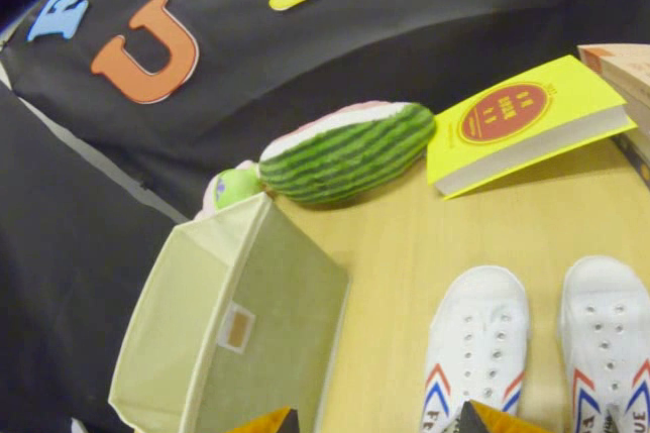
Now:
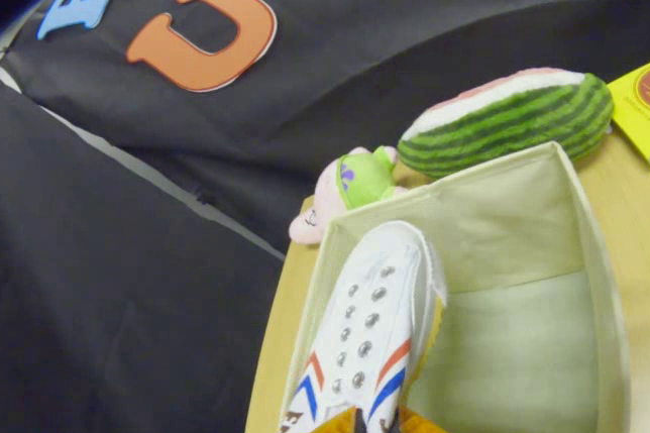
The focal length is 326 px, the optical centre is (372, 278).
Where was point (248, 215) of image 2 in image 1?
[180, 200]
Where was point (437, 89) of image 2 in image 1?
[319, 110]
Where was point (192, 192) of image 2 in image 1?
[137, 179]
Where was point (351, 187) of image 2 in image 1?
[221, 197]
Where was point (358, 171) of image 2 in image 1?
[229, 184]
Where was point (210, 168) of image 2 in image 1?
[150, 162]
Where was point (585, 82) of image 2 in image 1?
[396, 115]
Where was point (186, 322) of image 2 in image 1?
[120, 289]
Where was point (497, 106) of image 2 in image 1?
[303, 144]
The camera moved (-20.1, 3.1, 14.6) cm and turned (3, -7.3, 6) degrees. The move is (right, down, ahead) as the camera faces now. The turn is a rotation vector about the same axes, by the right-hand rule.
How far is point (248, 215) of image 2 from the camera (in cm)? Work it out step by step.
Same point in image 1: (180, 200)
Lens distortion: too large to triangulate
Depth ≈ 90.3 cm
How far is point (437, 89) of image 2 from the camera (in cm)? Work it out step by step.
Same point in image 1: (319, 110)
Lens distortion: too large to triangulate
Depth ≈ 50.6 cm
